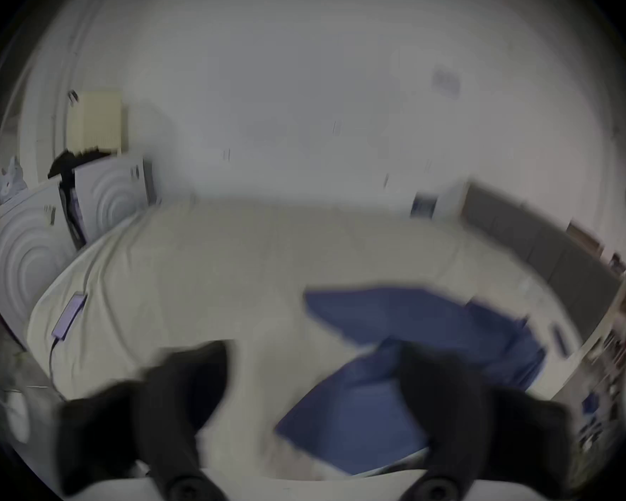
the spot at pixel x=228, y=91 camera range:
80.1 cm
distance from the spot at pixel x=315, y=367 to the spot at pixel x=300, y=107:
110.6 cm
the spot at pixel x=368, y=100 camera depth:
85.1 cm
depth of the spot at pixel x=238, y=168:
105.7 cm
the spot at pixel x=300, y=107 camera distance:
87.8 cm
